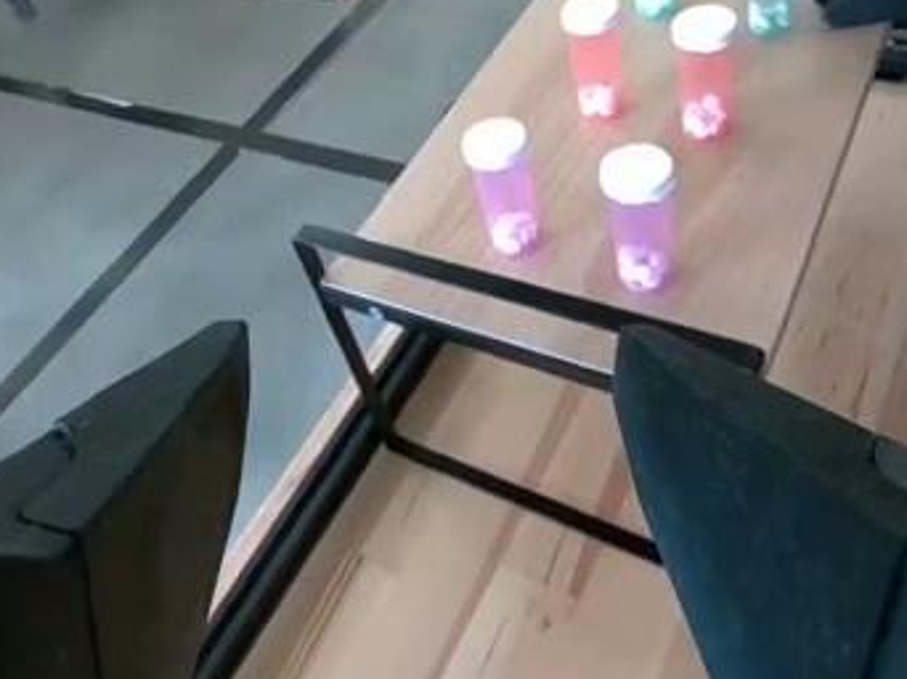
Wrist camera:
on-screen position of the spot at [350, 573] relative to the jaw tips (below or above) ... below
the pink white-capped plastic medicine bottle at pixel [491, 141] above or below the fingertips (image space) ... above
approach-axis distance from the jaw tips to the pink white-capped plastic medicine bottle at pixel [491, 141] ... 0.255 meters
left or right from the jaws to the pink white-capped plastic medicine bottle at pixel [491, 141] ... right
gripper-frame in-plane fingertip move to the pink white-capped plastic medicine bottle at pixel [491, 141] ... right 0.040 meters; down 0.039 meters
